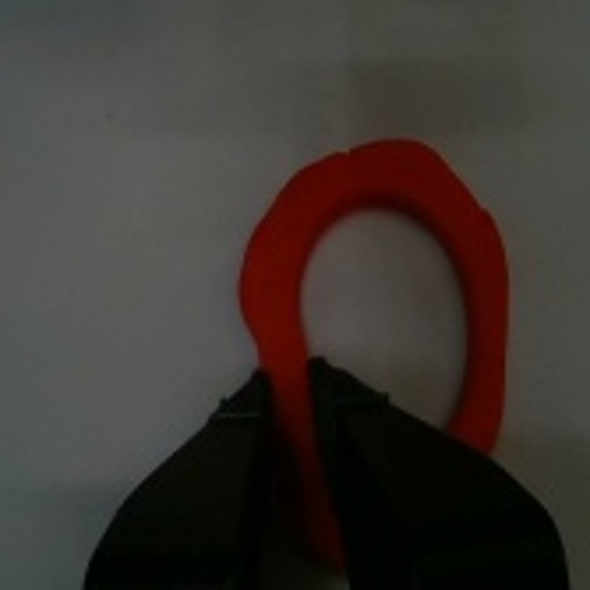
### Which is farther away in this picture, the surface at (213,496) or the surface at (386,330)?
The surface at (386,330) sits farther back.

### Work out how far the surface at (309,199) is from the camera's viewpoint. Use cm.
Maybe 15.0 cm.

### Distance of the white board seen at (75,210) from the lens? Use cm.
Its depth is about 15.6 cm.

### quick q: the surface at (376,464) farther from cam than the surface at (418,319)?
no

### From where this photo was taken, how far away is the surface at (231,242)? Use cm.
Around 15.5 cm.

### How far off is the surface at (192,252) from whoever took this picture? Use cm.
About 15.4 cm.

